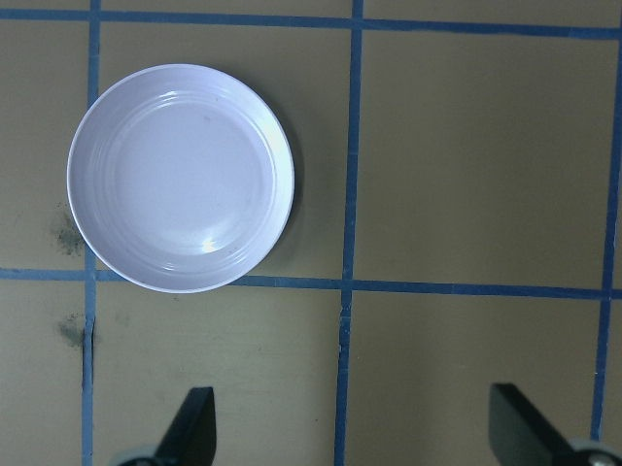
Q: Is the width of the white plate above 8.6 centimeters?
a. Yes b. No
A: a.
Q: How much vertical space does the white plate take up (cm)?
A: 2.3 centimeters
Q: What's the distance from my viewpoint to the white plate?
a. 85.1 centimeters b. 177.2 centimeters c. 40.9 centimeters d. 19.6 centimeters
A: c.
